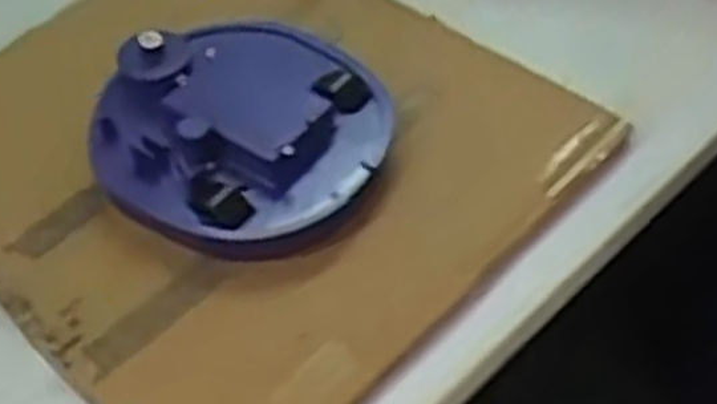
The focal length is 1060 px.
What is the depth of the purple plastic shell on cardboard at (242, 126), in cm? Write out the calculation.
Edge pixels: (88, 140), (394, 140)
True span ≈ 11.4 cm
Apparent span = 394 − 88 = 306 px
Distance = focal length × true span / apparent span = 1060 × 11.4 / 306 = 39.5 cm
